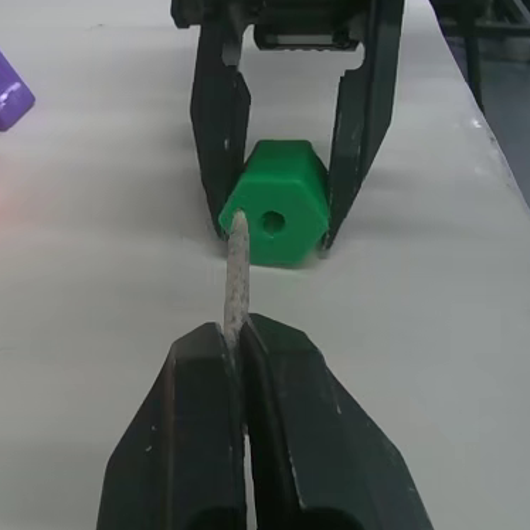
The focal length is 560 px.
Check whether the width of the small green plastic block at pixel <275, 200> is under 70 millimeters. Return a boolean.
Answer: true
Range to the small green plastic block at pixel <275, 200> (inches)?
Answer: 6 inches
